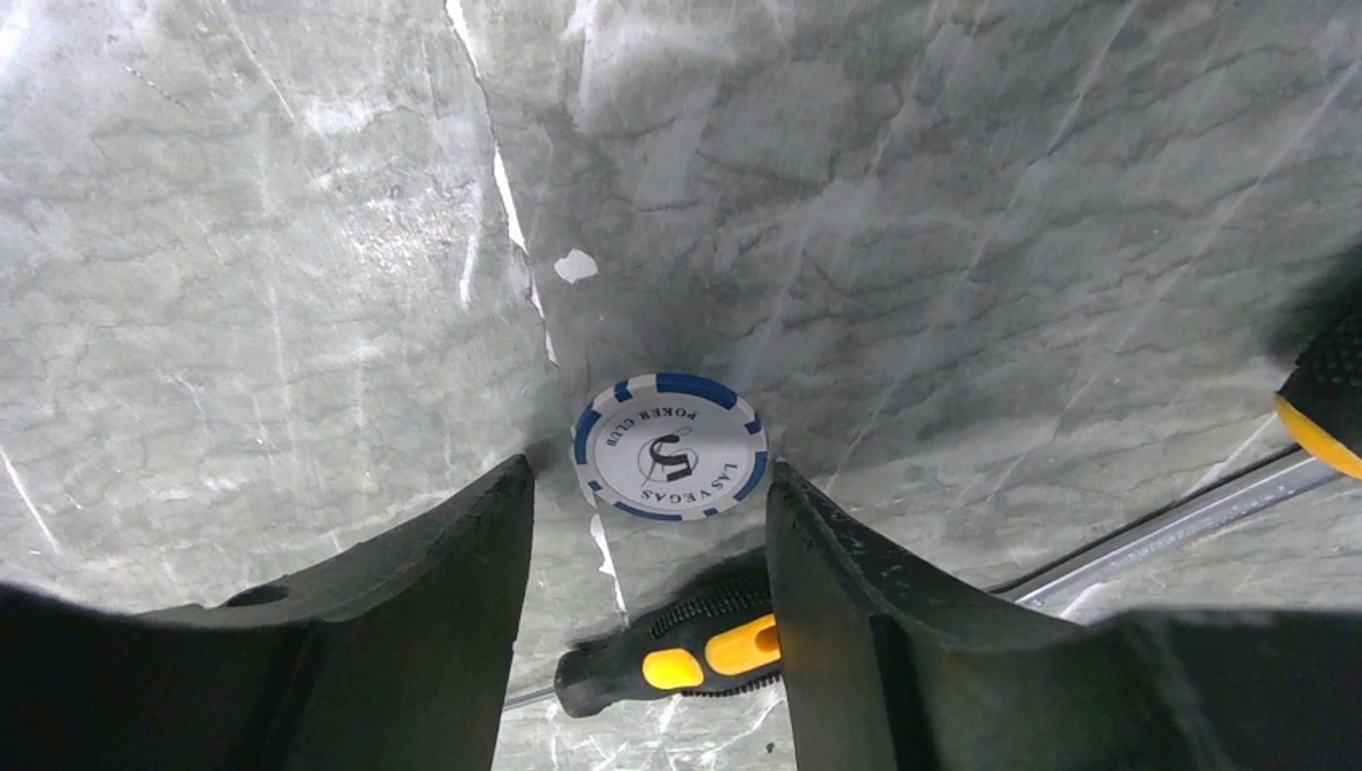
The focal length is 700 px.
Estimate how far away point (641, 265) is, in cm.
12.0
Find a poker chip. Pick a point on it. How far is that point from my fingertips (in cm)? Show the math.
Where the fingertips would meet: at (650, 471), depth ≈ 14.9 cm
Poker chip: at (668, 434), depth ≈ 13.9 cm
Ahead = object depth − fingertip depth = 13.9 − 14.9 = -1.0 cm
Right of the fingertips ≈ 0.4 cm
Down from the fingertips ≈ -0.9 cm
Total distance = √(ahead² + right² + down²) = √((-1.0)² + 0.4² + (-0.9)²) = 1.4 cm
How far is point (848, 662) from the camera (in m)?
0.076
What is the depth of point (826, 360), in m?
0.131
